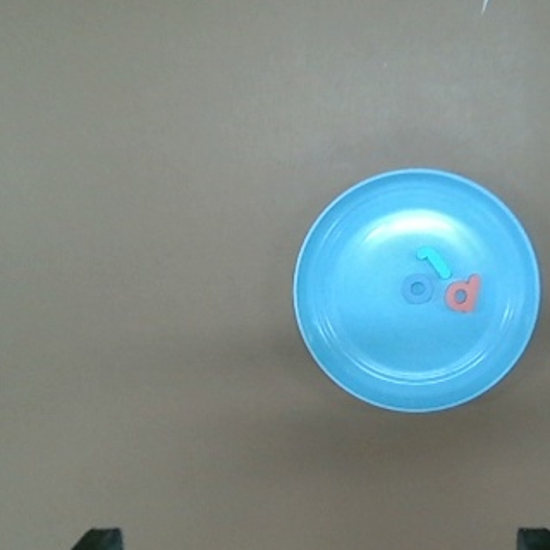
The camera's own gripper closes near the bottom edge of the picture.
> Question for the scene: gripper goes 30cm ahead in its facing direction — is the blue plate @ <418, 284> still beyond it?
yes
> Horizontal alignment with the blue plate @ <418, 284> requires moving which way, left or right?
right
